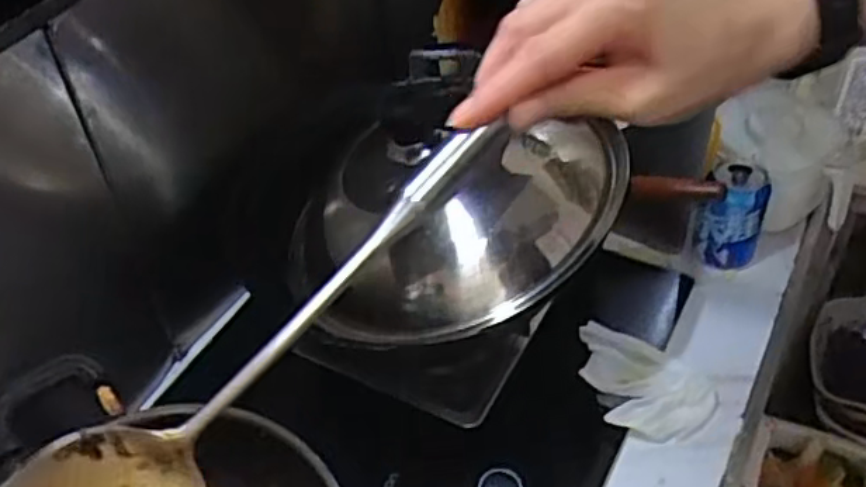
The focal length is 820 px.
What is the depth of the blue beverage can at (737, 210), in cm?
87.5
